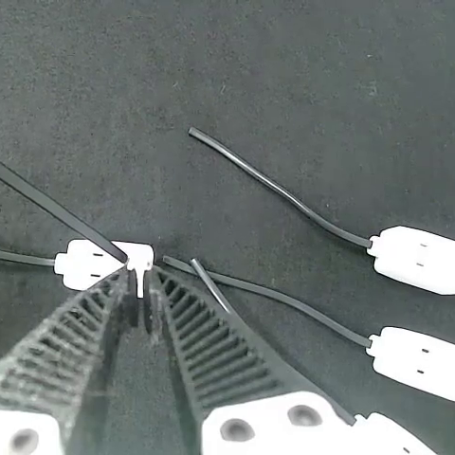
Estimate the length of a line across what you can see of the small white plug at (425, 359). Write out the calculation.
True size ≈ 2.9 cm
Edge pixels: (415, 388), (433, 338)
Size in the image = √((433 − 415)² + (388 − 338)²) = 53 px
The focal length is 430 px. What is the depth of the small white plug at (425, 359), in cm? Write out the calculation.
Distance = focal length × true size ÷ size in the image = 430 × 2.9 ÷ 53 = 23.5 cm
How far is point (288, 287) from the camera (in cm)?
25.9
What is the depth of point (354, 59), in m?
0.292
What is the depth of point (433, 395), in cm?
24.7
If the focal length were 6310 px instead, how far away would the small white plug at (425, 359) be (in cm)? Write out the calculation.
Distance = focal length × true size ÷ size in the image = 6310 × 2.9 ÷ 53 = 345.3 cm
